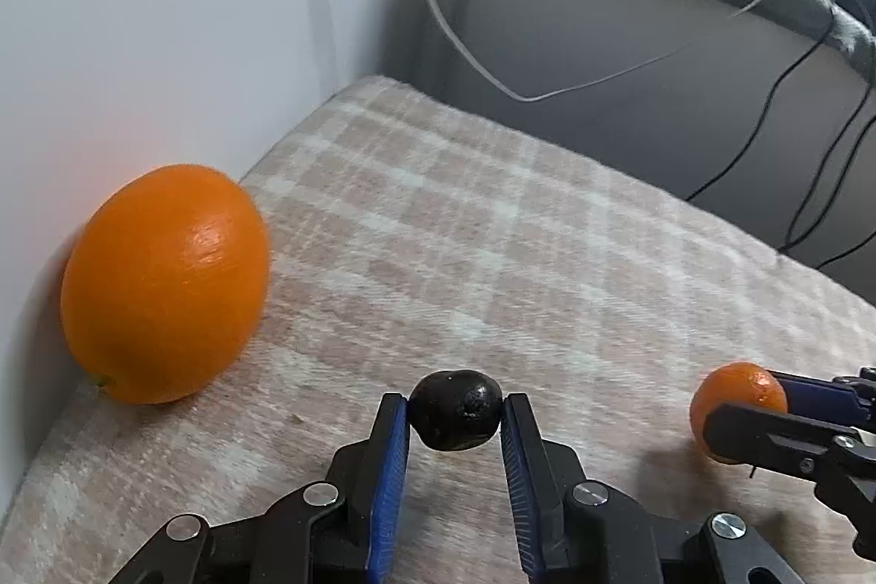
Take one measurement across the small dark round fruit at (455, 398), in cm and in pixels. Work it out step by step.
Real size ≈ 2.1 cm
Edges: (455, 370), (455, 451)
Size in pixels = 451 − 370 = 81 px
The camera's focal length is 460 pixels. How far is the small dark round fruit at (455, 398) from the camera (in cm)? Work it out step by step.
Depth = focal length × real size ÷ size in pixels = 460 × 2.1 ÷ 81 = 11.9 cm
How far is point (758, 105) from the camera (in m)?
0.330
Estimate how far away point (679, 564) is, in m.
0.062
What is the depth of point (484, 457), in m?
0.139
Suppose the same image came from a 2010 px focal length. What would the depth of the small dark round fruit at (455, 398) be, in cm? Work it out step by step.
Depth = focal length × real size ÷ size in pixels = 2010 × 2.1 ÷ 81 = 52.1 cm
